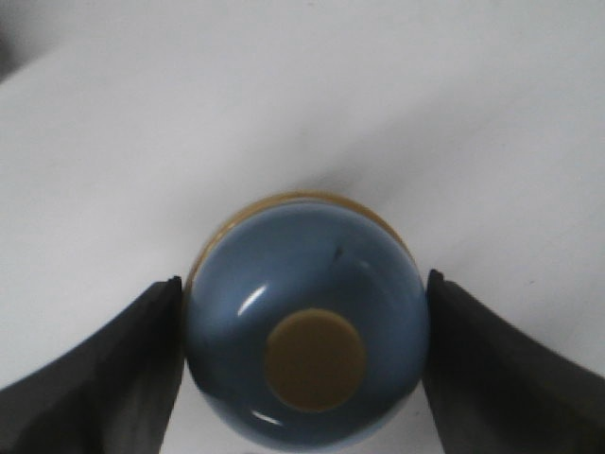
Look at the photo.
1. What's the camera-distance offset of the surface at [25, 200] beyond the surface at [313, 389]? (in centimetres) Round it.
8 cm.
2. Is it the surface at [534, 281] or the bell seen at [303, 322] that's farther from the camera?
The surface at [534, 281].
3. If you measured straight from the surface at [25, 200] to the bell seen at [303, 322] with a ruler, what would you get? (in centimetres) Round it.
13 cm.
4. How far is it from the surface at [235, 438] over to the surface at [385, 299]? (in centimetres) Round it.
10 cm.
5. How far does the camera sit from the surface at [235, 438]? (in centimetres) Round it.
16 cm.
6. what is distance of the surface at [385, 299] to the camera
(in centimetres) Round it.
9 cm.
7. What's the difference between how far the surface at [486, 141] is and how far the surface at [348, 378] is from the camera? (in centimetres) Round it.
9 cm.
